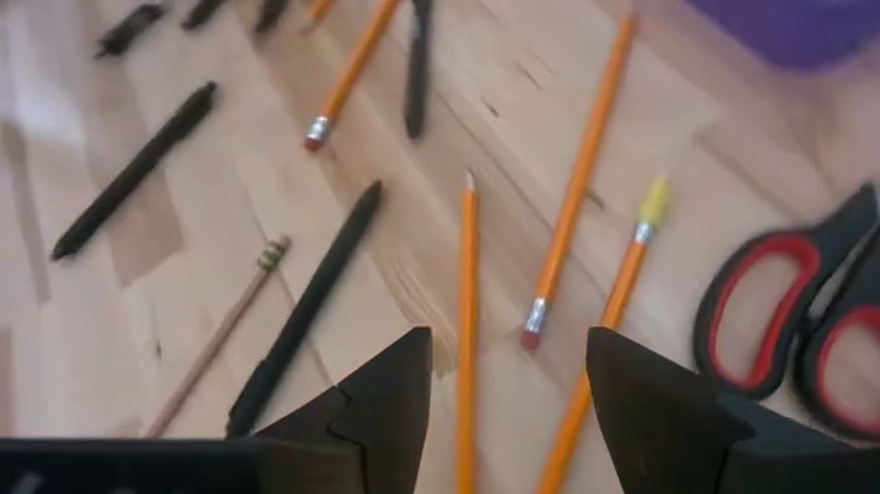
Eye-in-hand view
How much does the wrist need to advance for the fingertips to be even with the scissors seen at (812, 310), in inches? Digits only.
2.4
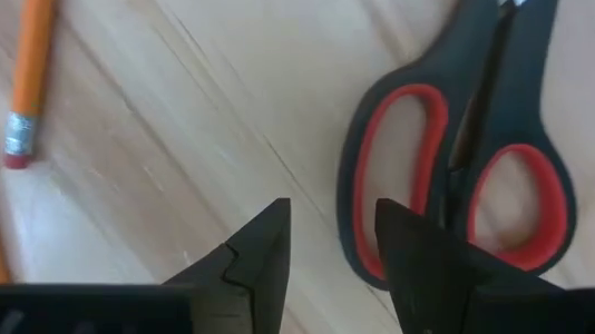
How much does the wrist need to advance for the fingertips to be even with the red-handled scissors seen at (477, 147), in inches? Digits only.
0.4
